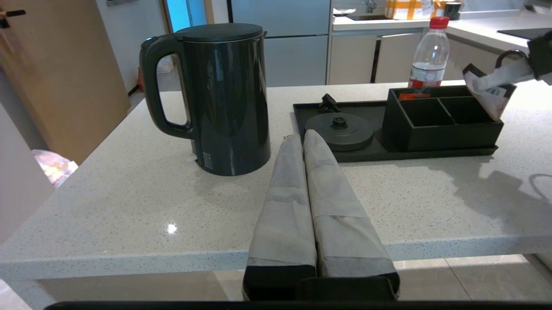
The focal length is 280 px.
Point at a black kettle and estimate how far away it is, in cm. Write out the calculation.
Position in the image: (224, 94)
Endpoints: (146, 103), (266, 97)
Span in pixels = sqrt((266 - 146)**2 + (103 - 97)**2) = 120 px
True span ~ 18.1 cm
Distance from the camera = focal length * true span / span in pixels = 280 * 18.1 / 120 = 42.2 cm
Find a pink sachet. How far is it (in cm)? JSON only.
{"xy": [485, 92], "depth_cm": 48.6}
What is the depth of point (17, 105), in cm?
175.3
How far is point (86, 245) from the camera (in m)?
0.386
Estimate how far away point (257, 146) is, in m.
0.492
